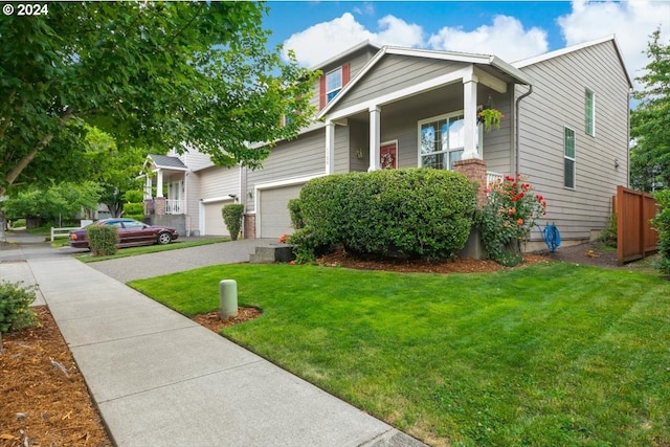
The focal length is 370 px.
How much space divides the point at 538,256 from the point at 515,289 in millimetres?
3739

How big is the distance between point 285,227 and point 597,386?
504 inches

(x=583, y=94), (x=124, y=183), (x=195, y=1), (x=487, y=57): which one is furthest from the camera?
(x=124, y=183)

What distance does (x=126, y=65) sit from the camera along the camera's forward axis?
3.04 meters

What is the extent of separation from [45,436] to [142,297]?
14.0ft

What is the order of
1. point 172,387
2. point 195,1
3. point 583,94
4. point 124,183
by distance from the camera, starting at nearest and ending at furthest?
point 172,387
point 195,1
point 583,94
point 124,183

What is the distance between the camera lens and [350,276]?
6520 millimetres

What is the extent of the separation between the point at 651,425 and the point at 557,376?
65 centimetres

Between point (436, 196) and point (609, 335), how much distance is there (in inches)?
148

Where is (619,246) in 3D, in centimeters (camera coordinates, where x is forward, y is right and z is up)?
(772, 593, -48)

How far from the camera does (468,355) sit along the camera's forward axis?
3.32m

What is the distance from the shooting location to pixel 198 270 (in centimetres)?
853

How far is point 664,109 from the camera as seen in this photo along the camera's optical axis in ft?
46.9

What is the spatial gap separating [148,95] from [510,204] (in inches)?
278

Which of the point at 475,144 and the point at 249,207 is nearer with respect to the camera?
the point at 475,144

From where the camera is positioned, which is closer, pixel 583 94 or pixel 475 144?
pixel 475 144

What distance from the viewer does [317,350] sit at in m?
3.62

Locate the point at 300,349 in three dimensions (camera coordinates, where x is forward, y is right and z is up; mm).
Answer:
(3680, -338, -1249)

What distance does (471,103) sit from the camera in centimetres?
791

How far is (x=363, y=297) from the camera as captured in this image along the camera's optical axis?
17.3ft

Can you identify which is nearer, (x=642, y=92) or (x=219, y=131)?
(x=219, y=131)

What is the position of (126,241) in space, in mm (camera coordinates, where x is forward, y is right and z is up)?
(15664, -8842, -753)

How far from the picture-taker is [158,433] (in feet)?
7.75
